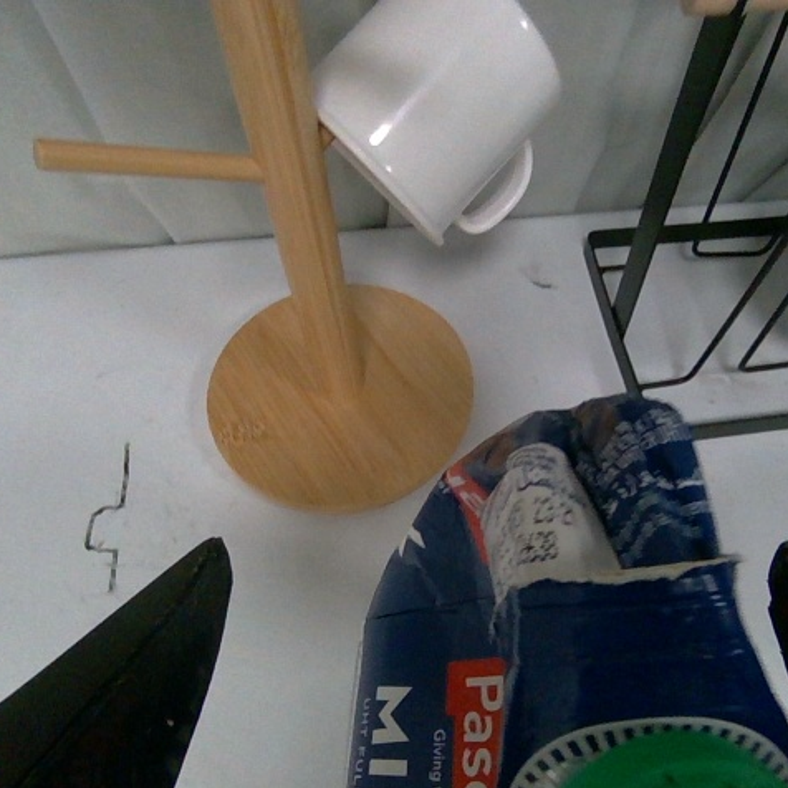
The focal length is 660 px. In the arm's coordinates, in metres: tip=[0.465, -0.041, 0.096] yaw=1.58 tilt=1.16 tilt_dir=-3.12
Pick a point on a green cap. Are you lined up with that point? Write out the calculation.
Green cap: at (676, 762)
Going straight down, the gripper lands at: (485, 546)
Offset right in the picture ≈ 0.011 m
Offset up in the picture ≈ -0.035 m
Picture right, in the arm's axes = (cos(yaw), sin(yaw)) = (cos(1.58), sin(1.58)) = (-0.009, 1.000)
Picture up, in the arm's axes = (-sin(yaw), cos(yaw)) = (-1.000, -0.009)
Move = offset right * picture right + offset up * picture up = 0.011 * (-0.009, 1.000) + (-0.035) * (-1.000, -0.009) = (0.035, 0.011) m
Target = tip + move = (0.465, -0.041) + (0.035, 0.011) = (0.500, -0.030) m
Length of the move = sqrt(0.035^2 + 0.011^2) = 0.037 m
Lined up (within 0.02 m)? 0.037 >= 0.02, so no
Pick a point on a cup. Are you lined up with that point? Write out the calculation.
Cup: at (436, 90)
Going straight down, the gripper lands at: (485, 546)
Offset right in the picture ≈ -0.008 m
Offset up in the picture ≈ 0.150 m
Picture right, in the arm's axes = (cos(yaw), sin(yaw)) = (cos(1.58), sin(1.58)) = (-0.009, 1.000)
Picture up, in the arm's axes = (-sin(yaw), cos(yaw)) = (-1.000, -0.009)
Move = offset right * picture right + offset up * picture up = -0.008 * (-0.009, 1.000) + 0.150 * (-1.000, -0.009) = (-0.150, -0.009) m
Target = tip + move = (0.465, -0.041) + (-0.150, -0.009) = (0.315, -0.050) m
Length of the move = sqrt((-0.150)^2 + (-0.009)^2) = 0.150 m
Lined up (within 0.02 m)? 0.150 >= 0.02, so no
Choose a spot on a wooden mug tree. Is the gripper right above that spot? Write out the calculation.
Wooden mug tree: at (340, 389)
Going straight down, the gripper lands at: (485, 546)
Offset right in the picture ≈ -0.049 m
Offset up in the picture ≈ 0.139 m
Picture right, in the arm's axes = (cos(yaw), sin(yaw)) = (cos(1.58), sin(1.58)) = (-0.009, 1.000)
Picture up, in the arm's axes = (-sin(yaw), cos(yaw)) = (-1.000, -0.009)
Move = offset right * picture right + offset up * picture up = -0.049 * (-0.009, 1.000) + 0.139 * (-1.000, -0.009) = (-0.139, -0.050) m
Target = tip + move = (0.465, -0.041) + (-0.139, -0.050) = (0.326, -0.091) m
Length of the move = sqrt((-0.139)^2 + (-0.050)^2) = 0.148 m
Lined up (within 0.02 m)? 0.148 >= 0.02, so no
